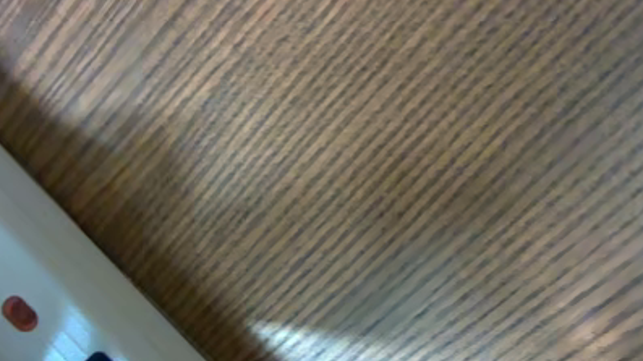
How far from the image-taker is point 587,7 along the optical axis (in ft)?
0.291

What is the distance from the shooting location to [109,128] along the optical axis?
0.377ft

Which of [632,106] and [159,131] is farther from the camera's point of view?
[159,131]

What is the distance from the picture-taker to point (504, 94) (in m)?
0.094

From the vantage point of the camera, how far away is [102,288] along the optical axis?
0.108m

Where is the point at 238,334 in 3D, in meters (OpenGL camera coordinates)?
(-0.018, -0.034, -0.115)

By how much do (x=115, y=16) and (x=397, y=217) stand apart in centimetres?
7.1

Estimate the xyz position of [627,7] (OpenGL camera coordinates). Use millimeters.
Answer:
(51, 29, -87)

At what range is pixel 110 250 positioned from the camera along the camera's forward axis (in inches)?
4.68

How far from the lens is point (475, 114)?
96 mm

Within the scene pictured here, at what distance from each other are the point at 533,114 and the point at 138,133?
7.9 centimetres

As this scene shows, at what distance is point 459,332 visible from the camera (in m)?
0.102

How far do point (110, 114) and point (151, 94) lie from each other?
0.011 metres

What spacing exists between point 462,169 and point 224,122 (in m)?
0.048

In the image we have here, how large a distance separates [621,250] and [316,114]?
0.062 meters

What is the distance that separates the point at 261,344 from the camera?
0.114 meters

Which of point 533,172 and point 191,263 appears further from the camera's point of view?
point 191,263

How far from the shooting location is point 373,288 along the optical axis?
0.346 ft

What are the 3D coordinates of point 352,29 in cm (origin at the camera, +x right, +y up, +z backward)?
(0.6, 2.8, -9.9)

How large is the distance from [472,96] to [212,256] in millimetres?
62
